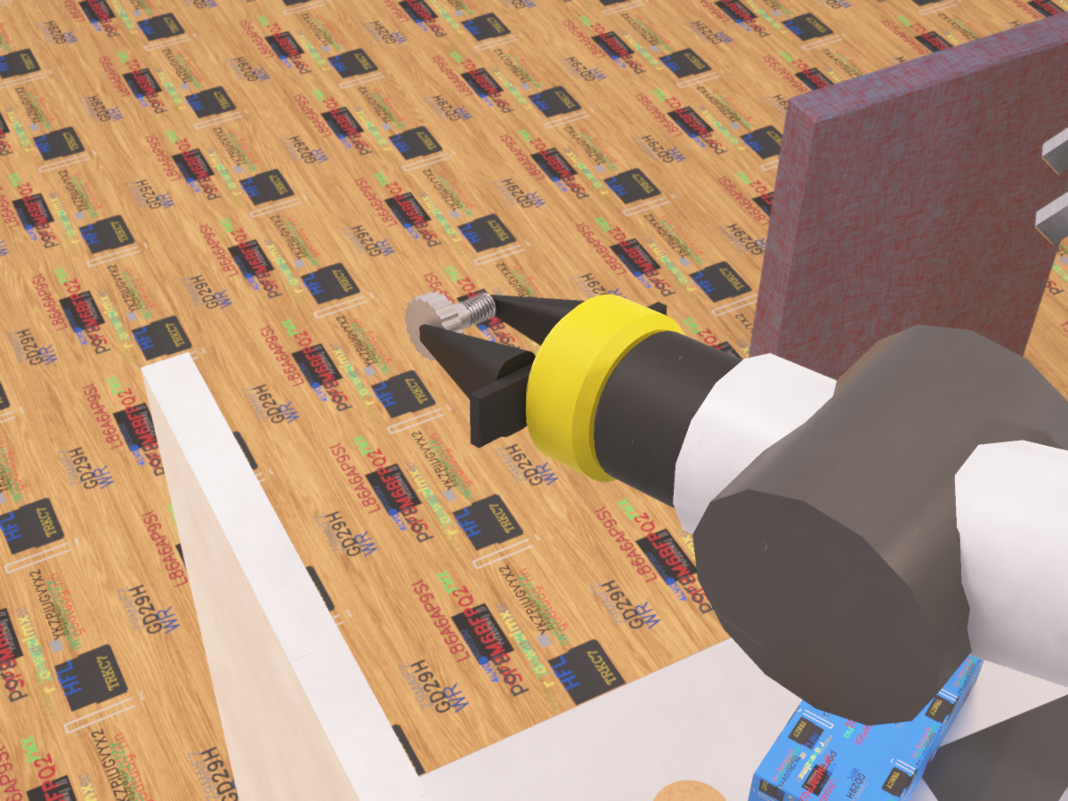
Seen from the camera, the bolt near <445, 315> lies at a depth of 0.67 metres.
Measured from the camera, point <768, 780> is 0.88 metres away.
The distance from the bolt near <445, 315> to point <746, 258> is 2.05 metres.
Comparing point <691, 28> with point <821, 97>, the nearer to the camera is point <821, 97>.
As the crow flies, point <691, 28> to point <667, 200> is 0.56 metres.
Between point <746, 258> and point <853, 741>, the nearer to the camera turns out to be point <853, 741>.
